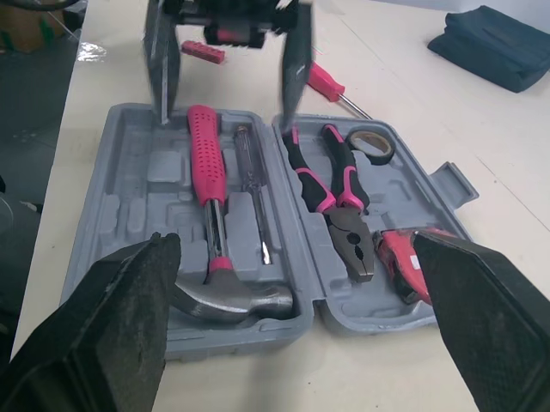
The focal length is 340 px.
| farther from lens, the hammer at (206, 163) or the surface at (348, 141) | surface at (348, 141) |
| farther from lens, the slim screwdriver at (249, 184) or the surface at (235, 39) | slim screwdriver at (249, 184) |
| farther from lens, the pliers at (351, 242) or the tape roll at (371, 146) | tape roll |
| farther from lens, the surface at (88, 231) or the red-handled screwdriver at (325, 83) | red-handled screwdriver at (325, 83) |
